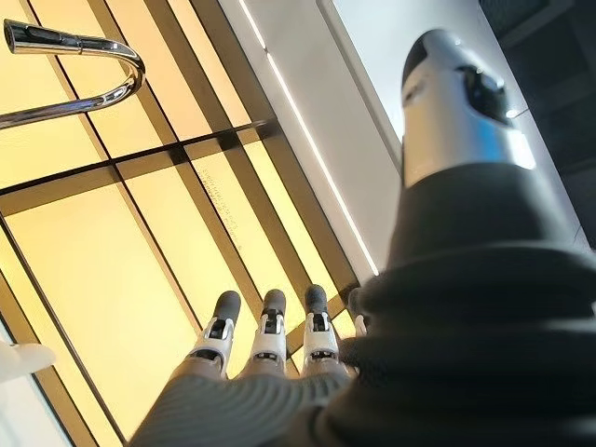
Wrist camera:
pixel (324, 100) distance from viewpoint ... 68.0 centimetres
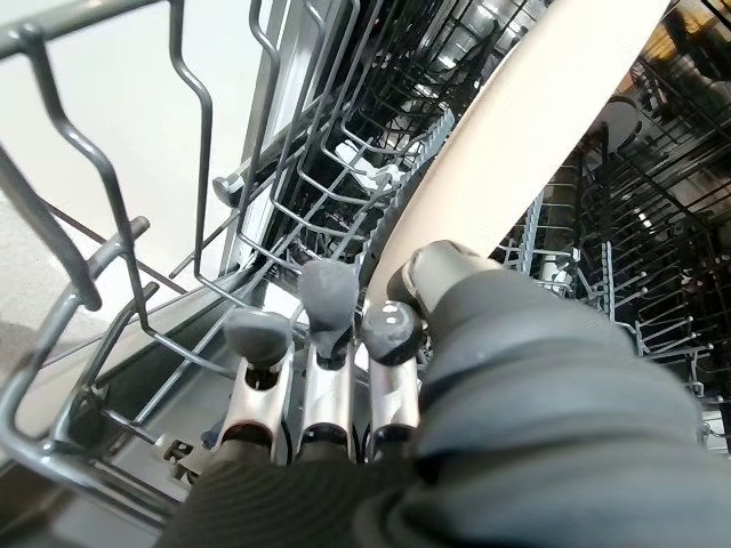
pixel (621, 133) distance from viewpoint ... 39.8 centimetres
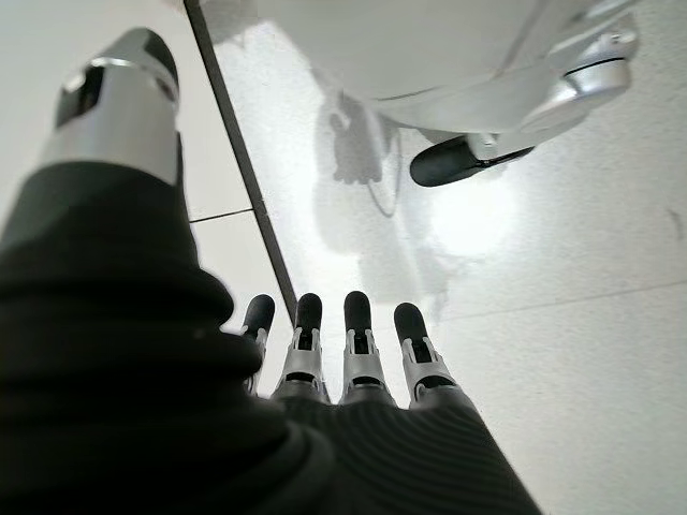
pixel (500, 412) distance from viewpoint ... 60.0 centimetres
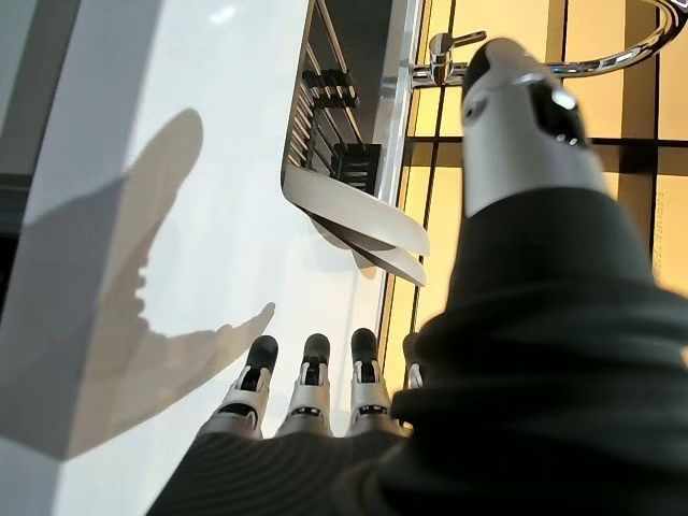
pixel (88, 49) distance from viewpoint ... 9.7 centimetres
